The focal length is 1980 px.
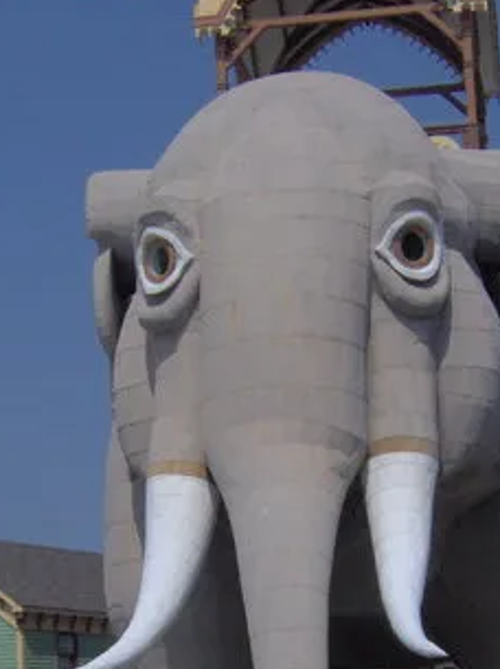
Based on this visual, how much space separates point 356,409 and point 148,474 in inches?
67.6

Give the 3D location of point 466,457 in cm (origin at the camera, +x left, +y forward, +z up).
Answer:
(-167, 1525, -95)

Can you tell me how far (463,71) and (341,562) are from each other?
13.8 m

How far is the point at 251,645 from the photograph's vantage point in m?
14.6

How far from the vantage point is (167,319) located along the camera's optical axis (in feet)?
50.0

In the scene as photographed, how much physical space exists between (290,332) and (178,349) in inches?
41.5

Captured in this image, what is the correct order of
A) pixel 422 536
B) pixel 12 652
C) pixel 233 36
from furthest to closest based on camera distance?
1. pixel 12 652
2. pixel 233 36
3. pixel 422 536

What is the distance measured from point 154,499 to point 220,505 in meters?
0.53

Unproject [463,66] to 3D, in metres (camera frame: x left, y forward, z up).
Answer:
(-3.06, 28.58, 3.82)

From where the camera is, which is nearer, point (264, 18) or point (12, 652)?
point (264, 18)

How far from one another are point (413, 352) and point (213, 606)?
8.60ft

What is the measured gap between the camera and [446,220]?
1558 cm

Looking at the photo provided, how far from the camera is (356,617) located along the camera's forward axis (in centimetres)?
1706

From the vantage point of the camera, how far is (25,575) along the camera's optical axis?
139 ft

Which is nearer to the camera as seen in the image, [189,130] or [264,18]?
[189,130]

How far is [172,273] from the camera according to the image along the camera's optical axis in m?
15.2

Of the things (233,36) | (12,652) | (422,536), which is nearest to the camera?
(422,536)

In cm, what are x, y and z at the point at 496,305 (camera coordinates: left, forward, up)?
(-206, 1658, 24)

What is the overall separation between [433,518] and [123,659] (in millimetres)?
2890

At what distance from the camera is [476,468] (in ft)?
50.6

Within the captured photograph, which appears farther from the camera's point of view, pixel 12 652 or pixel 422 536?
pixel 12 652

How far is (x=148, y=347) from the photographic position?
15584 millimetres

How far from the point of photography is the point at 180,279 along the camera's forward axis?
600 inches
